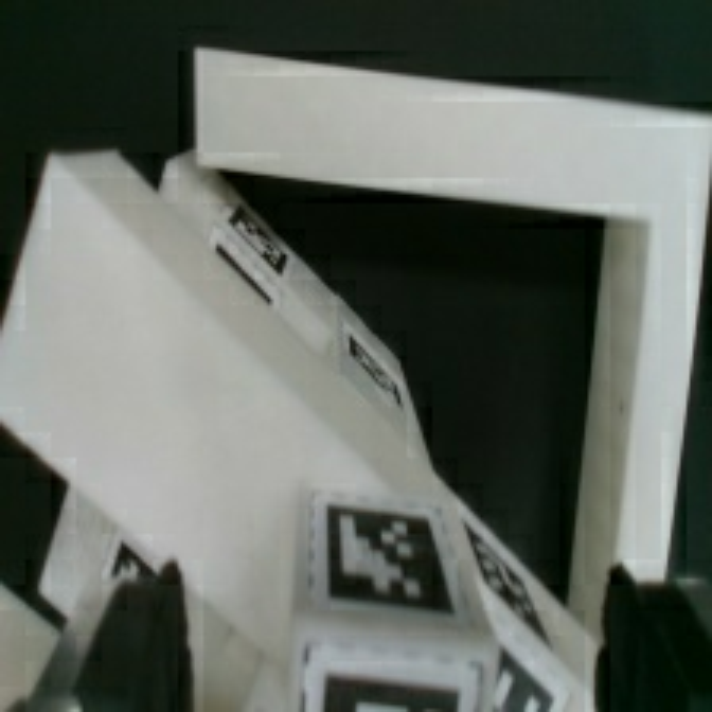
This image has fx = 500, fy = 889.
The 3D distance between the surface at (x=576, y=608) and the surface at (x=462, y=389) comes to 7.0 centimetres.
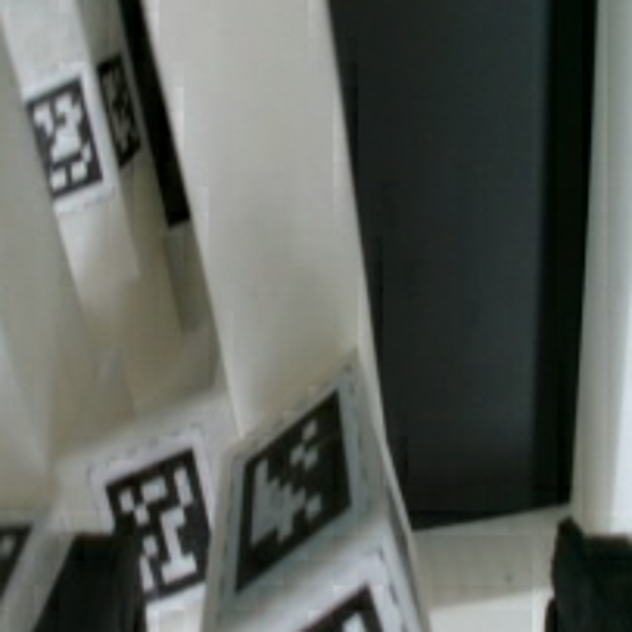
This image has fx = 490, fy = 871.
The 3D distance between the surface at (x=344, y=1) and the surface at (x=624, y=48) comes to 9.8 centimetres.
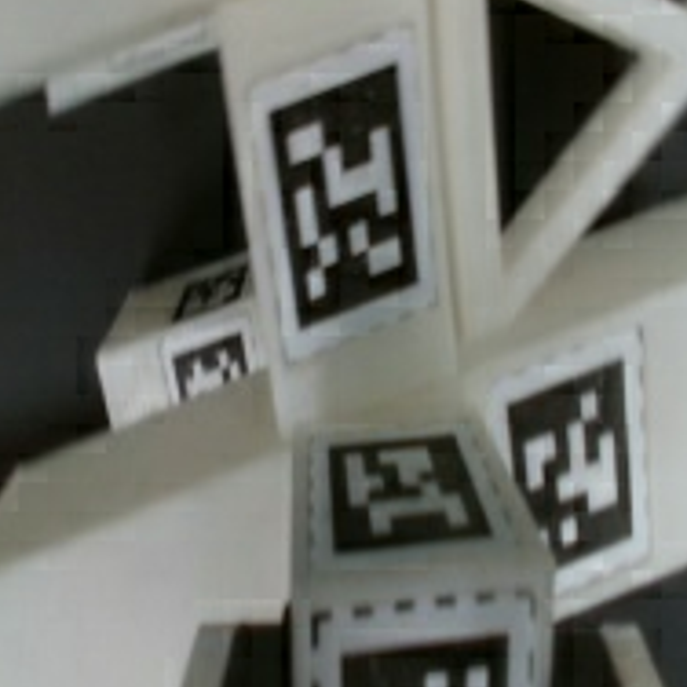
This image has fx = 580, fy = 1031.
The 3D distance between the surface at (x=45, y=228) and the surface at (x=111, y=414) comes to 4.7 centimetres.
